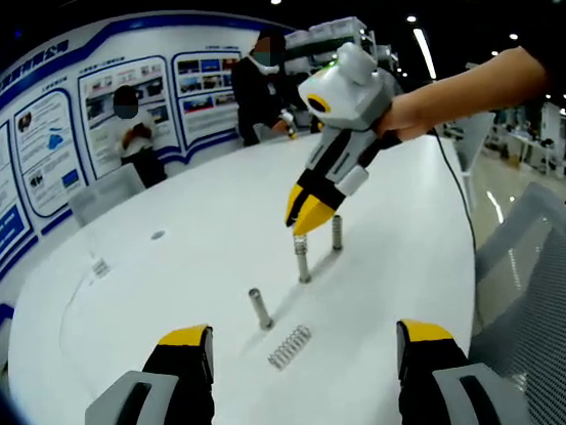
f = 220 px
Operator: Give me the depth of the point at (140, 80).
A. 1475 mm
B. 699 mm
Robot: A
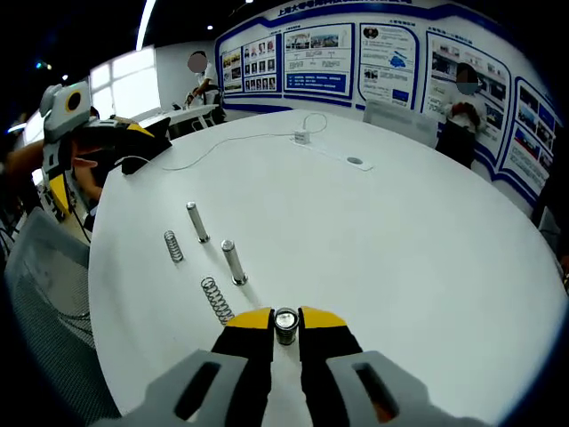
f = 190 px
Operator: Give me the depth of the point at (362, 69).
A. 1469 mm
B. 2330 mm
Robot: A
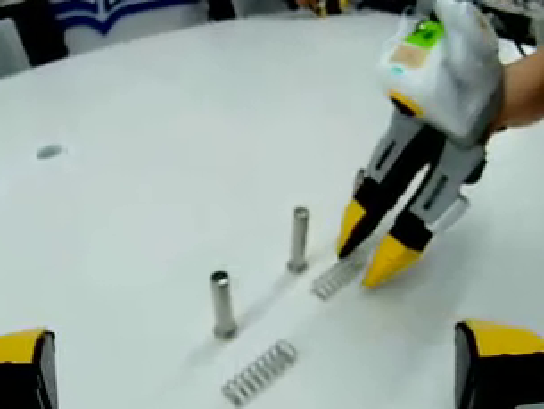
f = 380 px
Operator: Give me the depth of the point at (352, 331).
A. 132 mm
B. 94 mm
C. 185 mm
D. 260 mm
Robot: D
